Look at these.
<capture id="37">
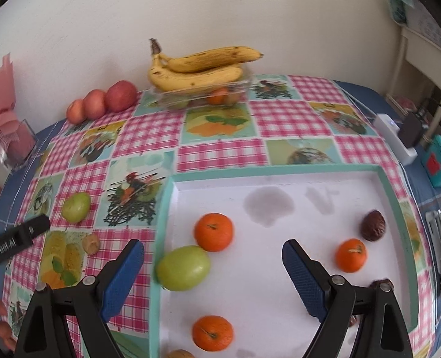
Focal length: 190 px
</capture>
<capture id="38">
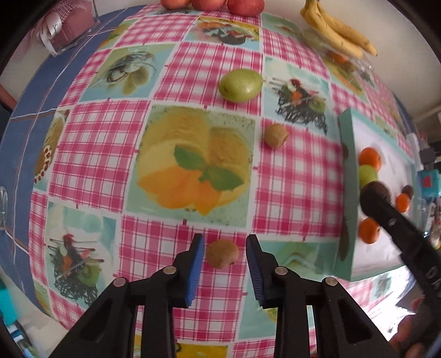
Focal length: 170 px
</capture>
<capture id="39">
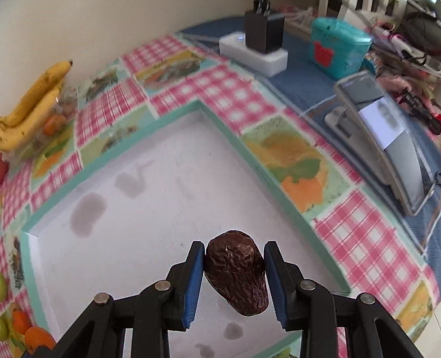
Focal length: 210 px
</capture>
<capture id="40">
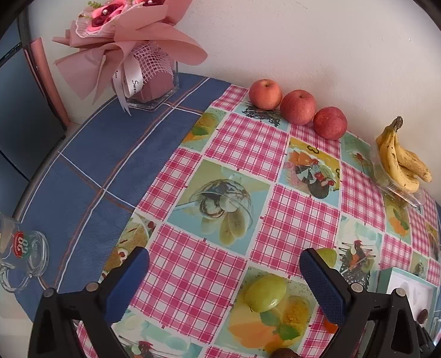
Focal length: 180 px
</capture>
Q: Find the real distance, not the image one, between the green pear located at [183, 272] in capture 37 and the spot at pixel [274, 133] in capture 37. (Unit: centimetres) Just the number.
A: 22.6
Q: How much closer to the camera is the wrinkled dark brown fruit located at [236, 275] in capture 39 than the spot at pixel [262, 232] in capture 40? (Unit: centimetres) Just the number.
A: 13.1
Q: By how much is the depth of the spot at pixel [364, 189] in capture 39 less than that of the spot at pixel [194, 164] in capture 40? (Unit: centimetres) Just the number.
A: 11.3
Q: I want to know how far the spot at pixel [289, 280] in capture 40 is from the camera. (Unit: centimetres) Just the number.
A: 19.8
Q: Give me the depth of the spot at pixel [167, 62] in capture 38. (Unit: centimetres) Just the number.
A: 16.2
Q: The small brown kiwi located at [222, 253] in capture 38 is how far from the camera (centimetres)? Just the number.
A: 12.6
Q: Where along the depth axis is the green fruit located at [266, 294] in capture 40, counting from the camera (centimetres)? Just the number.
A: 16.1
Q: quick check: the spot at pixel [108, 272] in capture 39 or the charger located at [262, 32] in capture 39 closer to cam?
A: spot at pixel [108, 272] in capture 39
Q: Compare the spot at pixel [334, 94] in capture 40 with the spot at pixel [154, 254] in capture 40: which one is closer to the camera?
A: spot at pixel [154, 254] in capture 40
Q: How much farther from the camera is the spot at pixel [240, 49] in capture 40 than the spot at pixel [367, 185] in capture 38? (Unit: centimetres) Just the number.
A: 25.1
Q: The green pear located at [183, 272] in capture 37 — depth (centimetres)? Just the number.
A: 14.1
